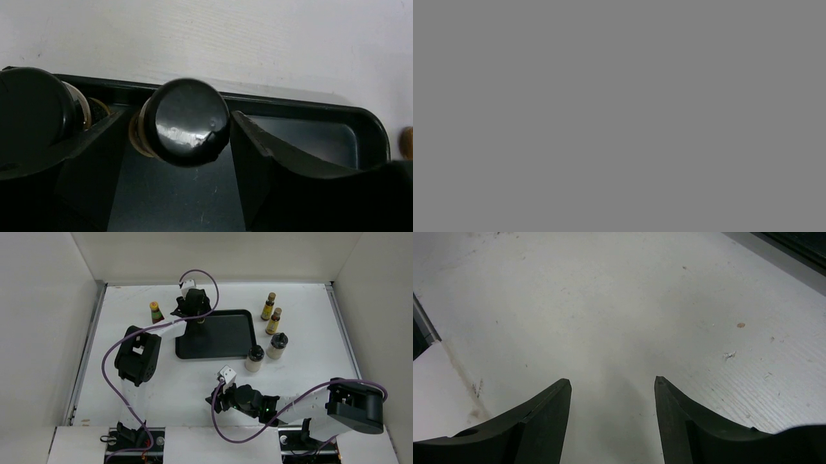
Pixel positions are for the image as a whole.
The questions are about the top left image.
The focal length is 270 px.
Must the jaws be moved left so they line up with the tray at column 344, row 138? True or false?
false
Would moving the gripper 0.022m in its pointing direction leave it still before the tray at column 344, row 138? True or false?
true
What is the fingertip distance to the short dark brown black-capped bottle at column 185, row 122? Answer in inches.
Approximately 1.2in.
